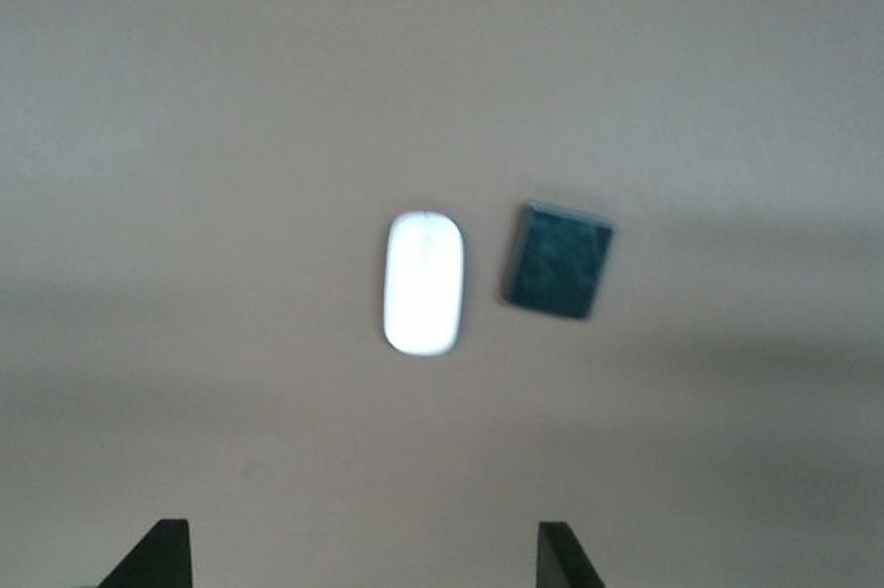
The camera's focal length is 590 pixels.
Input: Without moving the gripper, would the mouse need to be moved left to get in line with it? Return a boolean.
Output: true
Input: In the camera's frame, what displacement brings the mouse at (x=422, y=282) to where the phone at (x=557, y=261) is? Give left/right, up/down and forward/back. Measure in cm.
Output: right 10.9 centimeters, then up 1.8 centimeters, then forward 1.1 centimeters
